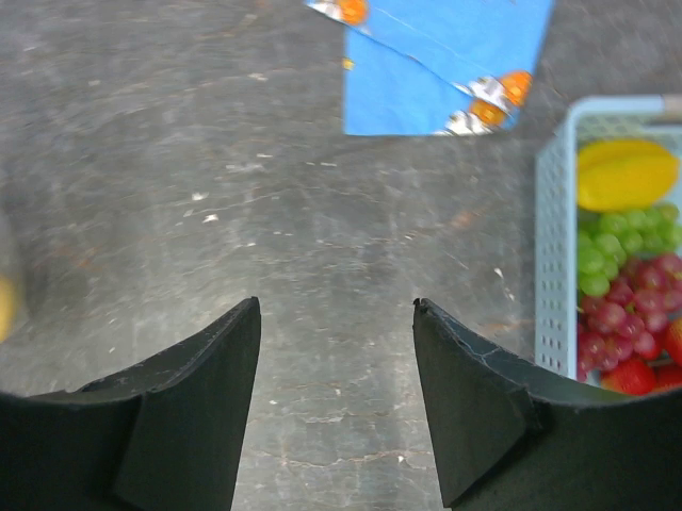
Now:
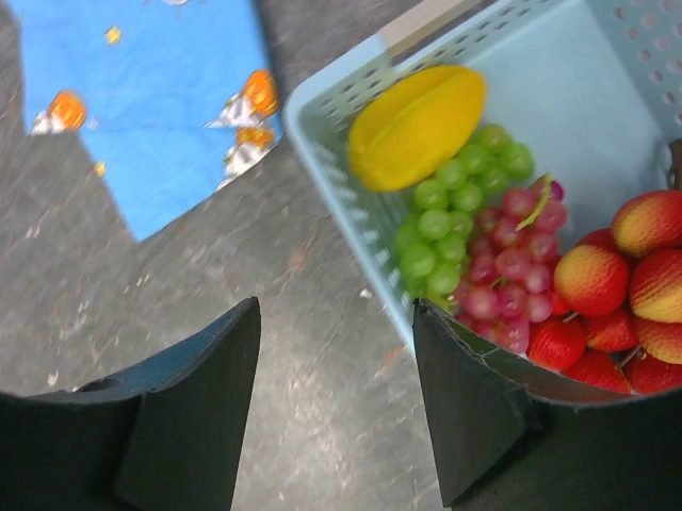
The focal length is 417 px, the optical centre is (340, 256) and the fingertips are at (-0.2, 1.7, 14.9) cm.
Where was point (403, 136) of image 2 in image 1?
[617, 175]
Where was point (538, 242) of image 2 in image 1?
[671, 296]
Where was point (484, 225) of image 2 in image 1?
[628, 268]
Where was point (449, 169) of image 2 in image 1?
[636, 215]
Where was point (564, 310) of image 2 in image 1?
[656, 355]
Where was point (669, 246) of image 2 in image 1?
out of view
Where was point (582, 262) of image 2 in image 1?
out of view
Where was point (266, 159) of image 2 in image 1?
[484, 135]
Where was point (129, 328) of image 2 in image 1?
[293, 193]
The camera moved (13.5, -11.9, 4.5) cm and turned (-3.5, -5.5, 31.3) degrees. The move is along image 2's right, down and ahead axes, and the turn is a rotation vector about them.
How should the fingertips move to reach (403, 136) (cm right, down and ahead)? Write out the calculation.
In image 1: (617, 175)
Lens distortion: small
With the camera's turn undone = (617, 175) rotated by (3.5, 5.5, -31.3) degrees = (585, -13)
Disparity in x = 585 − 403 = 182 px
Pixels from centre = 585 − 340 = 245 px
Depth = (focal length × move right − pixels from centre × move ahead) / disparity = (417 × 13.5 − 245 × 4.5) / 182 = (5629.5 − 1102.5) / 182 = 4527 / 182 = 24.9 cm
Right of the camera = (x − centre x) × depth / focal length = (403 − 340) × 24.9 / 417 = 3.8 cm
Down from the camera = (y − centre y) × depth / focal length = (136 − 256) × 24.9 / 417 = -7.2 cm
Offset = (right, down, depth) − fingertips = (3.8, -7.2, 24.9) − (-0.2, 1.7, 14.9) = (4.0, -8.9, 10.0) cm
Between the fingers? no
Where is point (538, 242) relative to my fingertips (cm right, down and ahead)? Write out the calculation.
In image 1: (671, 296)
Lens distortion: small
With the camera's turn undone = (671, 296) rotated by (3.5, 5.5, -31.3) degrees = (706, 68)
Disparity in y = 68 − 242 = -174 px
Pixels from centre = 68 − 256 = -188 px
Depth = (focal length × move down − pixels from centre × move ahead) / disparity = (417 × (-11.9) − (-188) × 4.5) / (-174) = (-4962.3 − (-846)) / (-174) = -4116.3 / (-174) = 23.7 cm
Right of the camera = (x − centre x) × depth / focal length = (538 − 340) × 23.7 / 417 = 11.3 cm
Down from the camera = (y − centre y) × depth / focal length = (242 − 256) × 23.7 / 417 = -0.8 cm
Offset = (right, down, depth) − fingertips = (11.3, -0.8, 23.7) − (-0.2, 1.7, 14.9) = (11.5, -2.5, 8.8) cm
Between the fingers? no
